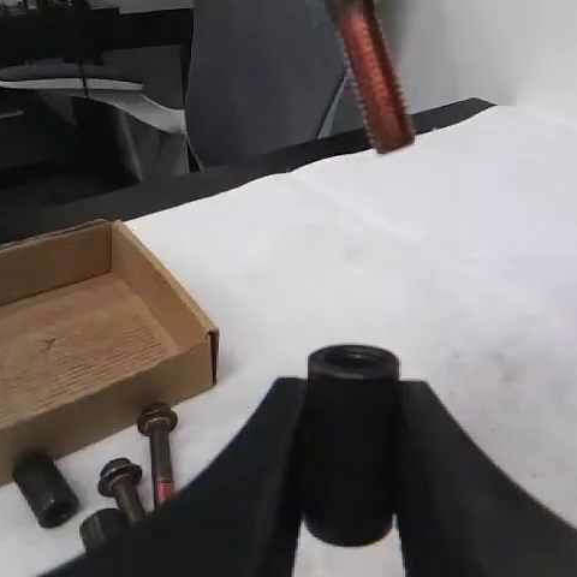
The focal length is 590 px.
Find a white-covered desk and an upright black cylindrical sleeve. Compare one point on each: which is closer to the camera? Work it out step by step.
White-covered desk: pixel (536, 241), depth ~ 51.5 cm
Upright black cylindrical sleeve: pixel (350, 457), depth ~ 10.4 cm
Comparison: 10.4 < 51.5
Answer: upright black cylindrical sleeve
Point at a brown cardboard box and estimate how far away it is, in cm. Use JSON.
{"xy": [170, 307], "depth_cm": 37.1}
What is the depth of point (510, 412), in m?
0.344
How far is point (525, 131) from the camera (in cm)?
75.0
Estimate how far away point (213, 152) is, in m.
1.169
